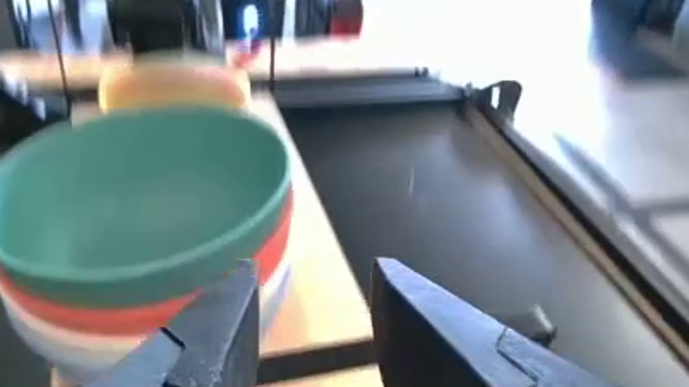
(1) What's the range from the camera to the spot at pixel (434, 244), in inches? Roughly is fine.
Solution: It's 19 inches away.
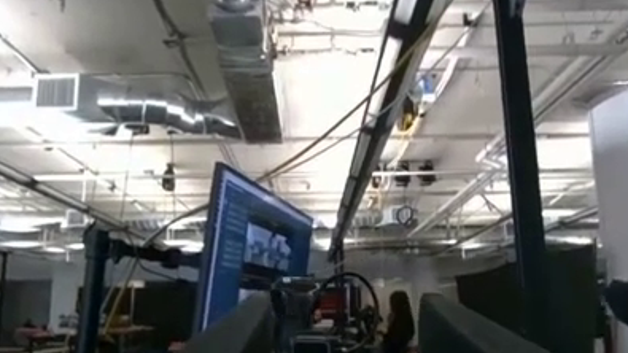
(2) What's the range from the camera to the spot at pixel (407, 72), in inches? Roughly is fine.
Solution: It's 92 inches away.
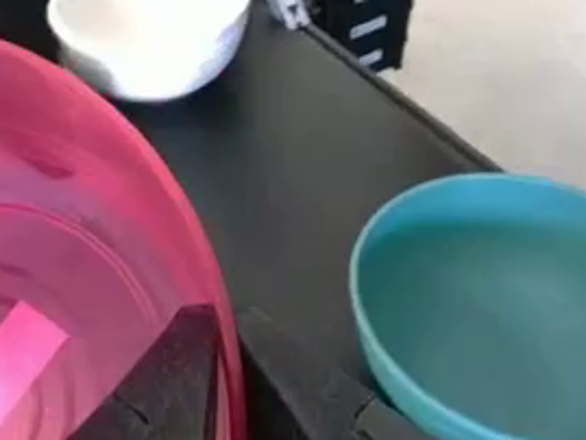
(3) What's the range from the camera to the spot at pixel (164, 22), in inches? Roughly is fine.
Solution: It's 21 inches away.
